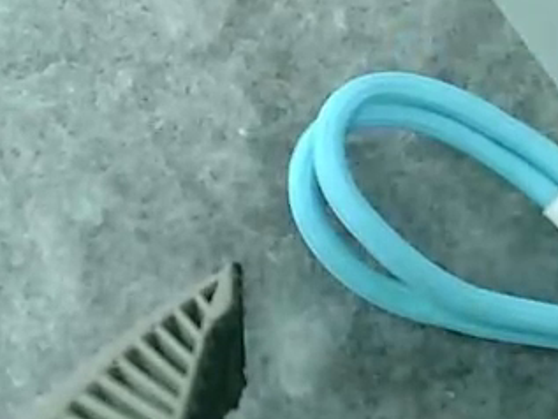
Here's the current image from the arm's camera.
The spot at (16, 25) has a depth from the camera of 17.2 cm.
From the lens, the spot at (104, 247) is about 16.5 cm away.
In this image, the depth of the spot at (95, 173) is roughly 16.7 cm.
